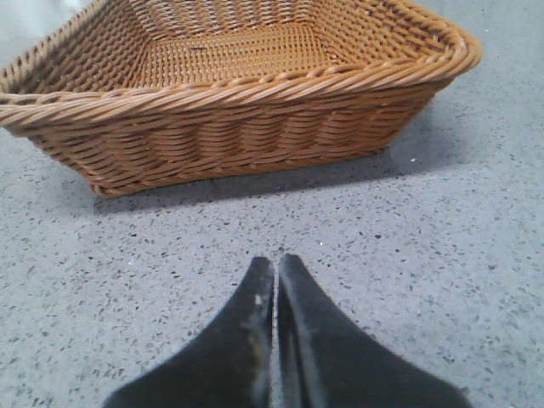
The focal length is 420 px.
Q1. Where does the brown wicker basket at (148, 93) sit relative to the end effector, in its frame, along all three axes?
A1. left: 2.0 inches; up: 1.8 inches; forward: 3.3 inches

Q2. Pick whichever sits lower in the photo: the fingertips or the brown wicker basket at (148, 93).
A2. the fingertips

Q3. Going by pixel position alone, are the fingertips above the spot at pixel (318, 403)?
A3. yes

